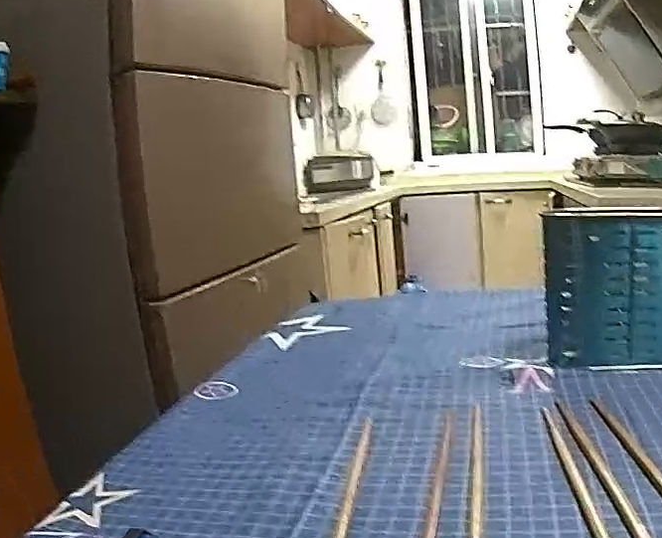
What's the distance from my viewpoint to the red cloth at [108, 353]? not in this picture
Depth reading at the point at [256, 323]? 1.141 m
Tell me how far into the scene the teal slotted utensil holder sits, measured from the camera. 0.484 m
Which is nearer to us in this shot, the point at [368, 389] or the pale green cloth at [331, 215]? not in view
